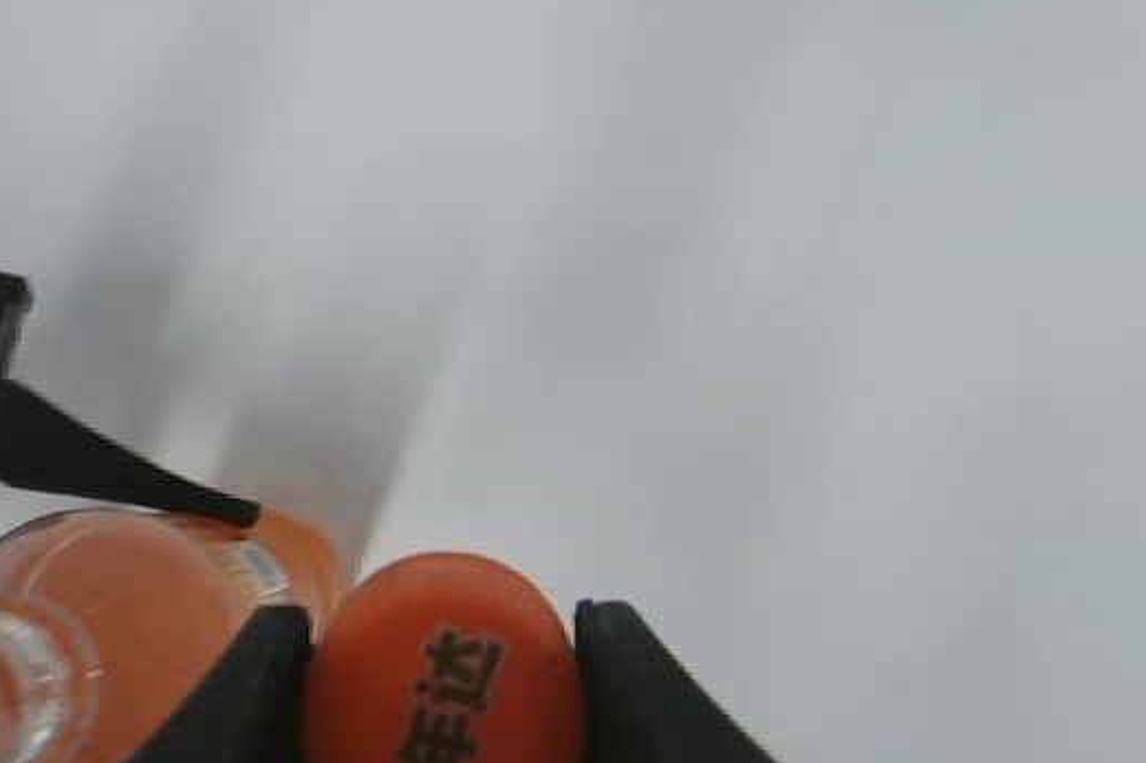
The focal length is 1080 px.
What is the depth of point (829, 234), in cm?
39.5
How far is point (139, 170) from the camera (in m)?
0.41
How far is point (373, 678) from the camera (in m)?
0.10
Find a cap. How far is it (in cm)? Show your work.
Position in the image: (444, 706)
Opposite edges: (307, 710), (580, 710)
Apparent size = 580 − 307 = 273 px
Actual size ≈ 2.7 cm
Distance = focal length × actual size / apparent size = 1080 × 2.7 / 273 = 10.7 cm
